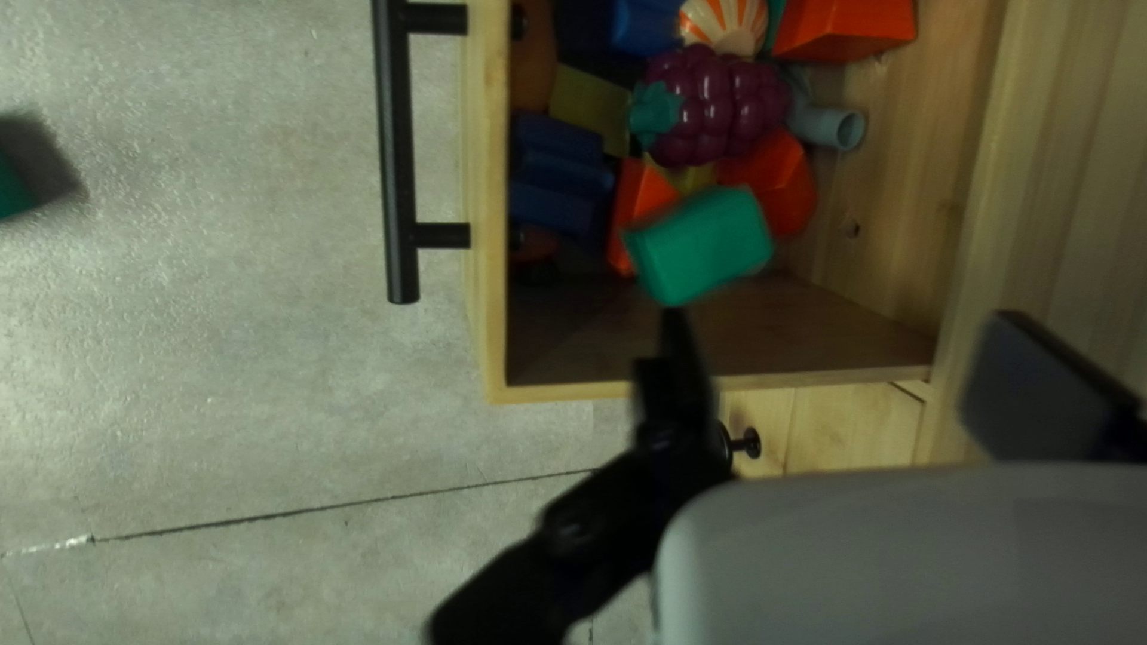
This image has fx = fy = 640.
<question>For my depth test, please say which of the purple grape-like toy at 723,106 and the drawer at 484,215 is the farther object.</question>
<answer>purple grape-like toy</answer>
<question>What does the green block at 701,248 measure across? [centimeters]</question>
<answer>3.6</answer>
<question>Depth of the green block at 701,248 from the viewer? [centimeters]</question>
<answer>24.7</answer>
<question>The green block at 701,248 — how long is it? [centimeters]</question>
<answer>5.5</answer>
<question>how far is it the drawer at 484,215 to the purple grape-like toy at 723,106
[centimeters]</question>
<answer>12.9</answer>
